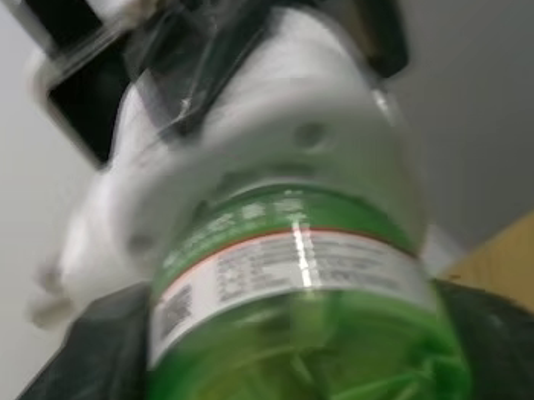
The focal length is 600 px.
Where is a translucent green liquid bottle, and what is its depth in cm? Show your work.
Position in the image: (310, 379)
Endpoints: (151, 346), (458, 346)
Span in the image = 458 - 151 = 307 px
True span: about 3.8 cm
Distance from the camera = focal length * true span / span in the image = 600 * 3.8 / 307 = 7.4 cm
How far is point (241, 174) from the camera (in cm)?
9.5
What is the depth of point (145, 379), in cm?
7.7
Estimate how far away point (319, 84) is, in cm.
8.8
